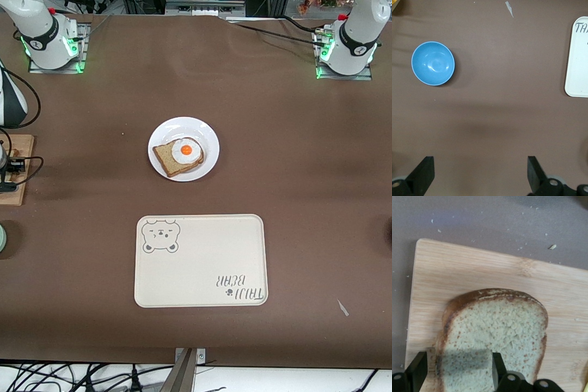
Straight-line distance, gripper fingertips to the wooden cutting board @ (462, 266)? Approx. 8.8 centimetres.
